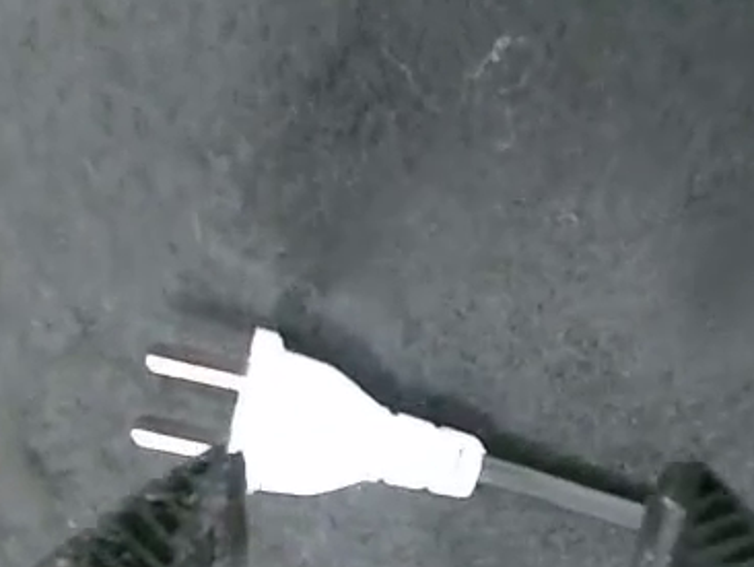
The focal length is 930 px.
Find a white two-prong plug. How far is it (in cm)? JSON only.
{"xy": [328, 436], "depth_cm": 14.3}
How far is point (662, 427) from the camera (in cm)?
14.3
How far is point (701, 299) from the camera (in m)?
0.135
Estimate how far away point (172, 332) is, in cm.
14.5
